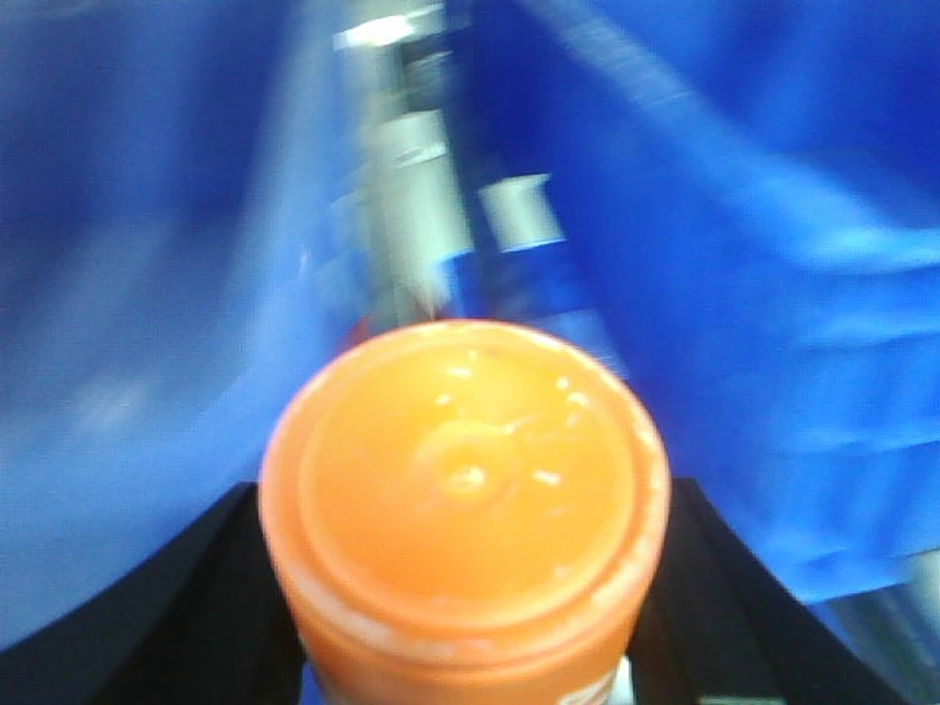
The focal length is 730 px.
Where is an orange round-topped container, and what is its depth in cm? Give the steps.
Location: (463, 469)
Endpoints: (260, 512), (669, 512)
Apparent size = 669 - 260 = 409 px
Real size: about 4.8 cm
Depth = focal length * real size / apparent size = 730 * 4.8 / 409 = 8.6 cm
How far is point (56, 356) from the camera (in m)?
0.45
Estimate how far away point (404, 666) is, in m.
0.07
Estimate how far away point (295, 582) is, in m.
0.08
